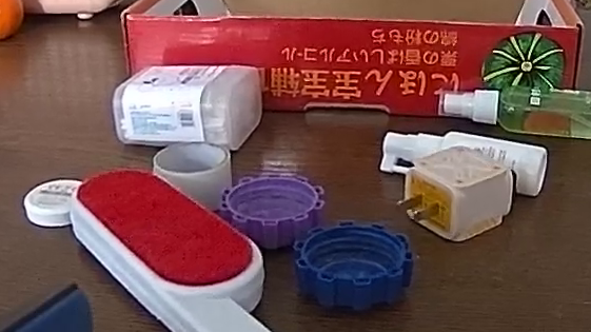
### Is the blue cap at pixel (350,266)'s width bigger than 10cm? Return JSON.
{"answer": false}

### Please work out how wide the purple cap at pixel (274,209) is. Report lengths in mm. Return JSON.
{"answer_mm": 51}

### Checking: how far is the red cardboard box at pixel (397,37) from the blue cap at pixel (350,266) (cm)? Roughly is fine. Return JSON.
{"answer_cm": 22}

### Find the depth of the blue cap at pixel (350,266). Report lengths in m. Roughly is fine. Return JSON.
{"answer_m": 0.35}

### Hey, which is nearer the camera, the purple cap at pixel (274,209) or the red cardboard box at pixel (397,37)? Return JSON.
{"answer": "purple cap"}

